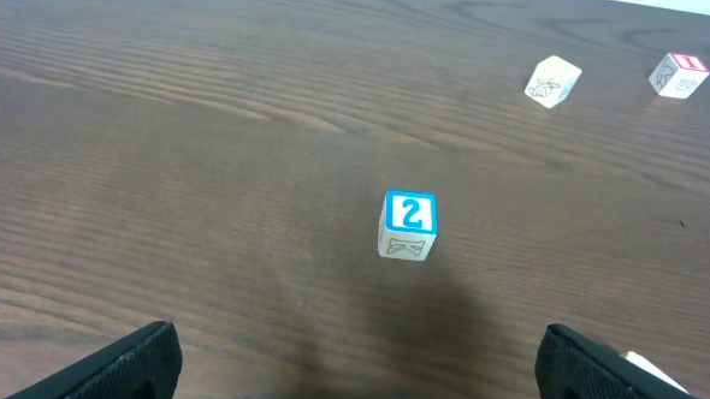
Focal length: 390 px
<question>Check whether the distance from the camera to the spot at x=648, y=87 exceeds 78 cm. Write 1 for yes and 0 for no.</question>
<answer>0</answer>
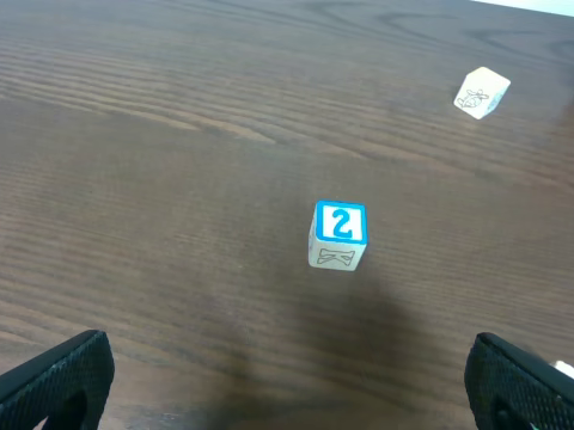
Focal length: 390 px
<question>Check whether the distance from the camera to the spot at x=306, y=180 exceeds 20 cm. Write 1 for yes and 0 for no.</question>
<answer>1</answer>
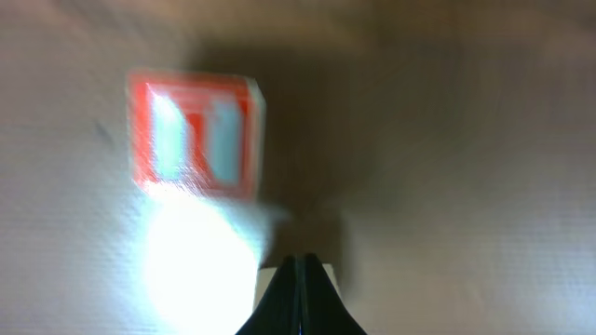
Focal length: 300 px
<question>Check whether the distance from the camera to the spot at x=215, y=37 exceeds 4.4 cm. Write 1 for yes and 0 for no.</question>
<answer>1</answer>
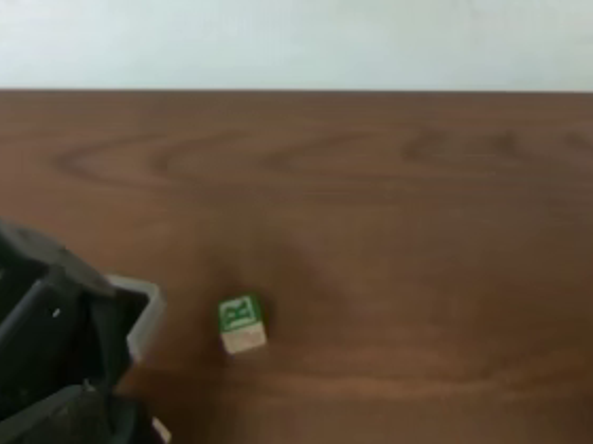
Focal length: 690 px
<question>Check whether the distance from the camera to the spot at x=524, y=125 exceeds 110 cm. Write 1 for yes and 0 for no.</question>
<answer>0</answer>
